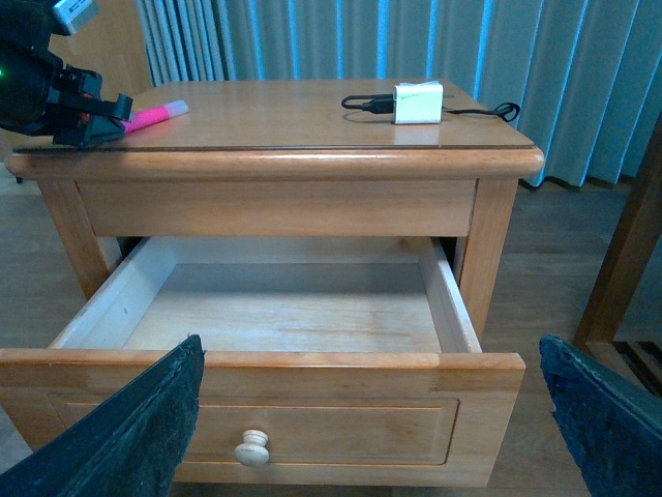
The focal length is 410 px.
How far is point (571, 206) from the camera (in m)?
1.380
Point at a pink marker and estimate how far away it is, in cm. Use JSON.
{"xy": [157, 114], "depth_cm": 44.8}
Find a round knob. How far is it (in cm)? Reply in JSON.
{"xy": [251, 452], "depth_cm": 28.6}
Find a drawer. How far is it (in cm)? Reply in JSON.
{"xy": [378, 416], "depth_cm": 29.0}
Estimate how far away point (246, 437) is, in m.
0.297
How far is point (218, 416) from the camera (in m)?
0.295
